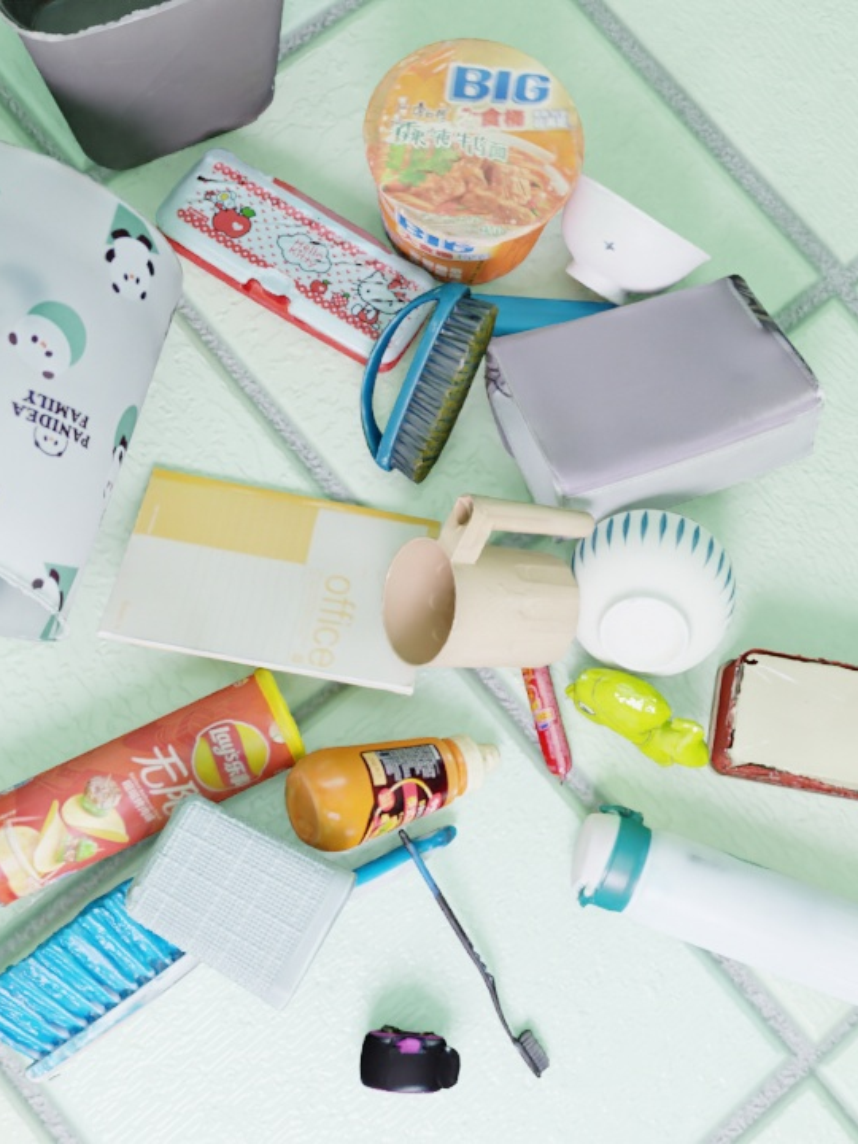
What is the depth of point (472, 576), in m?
0.900
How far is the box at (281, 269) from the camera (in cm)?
103.9
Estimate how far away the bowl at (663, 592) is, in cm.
97.1
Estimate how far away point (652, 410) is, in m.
0.967
